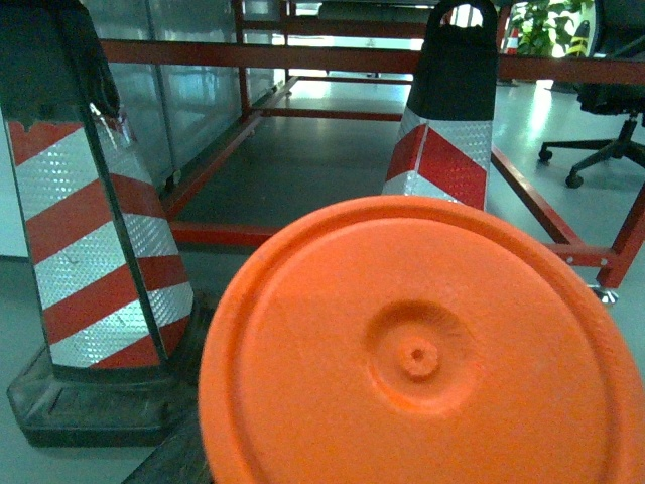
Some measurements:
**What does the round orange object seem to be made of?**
Plastic

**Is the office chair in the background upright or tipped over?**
Upright

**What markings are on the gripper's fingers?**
The fingers have diagonal red and white stripes.

**How far from the camera would you say the spot at (108, 407) is in inches? Number only.**
26.5

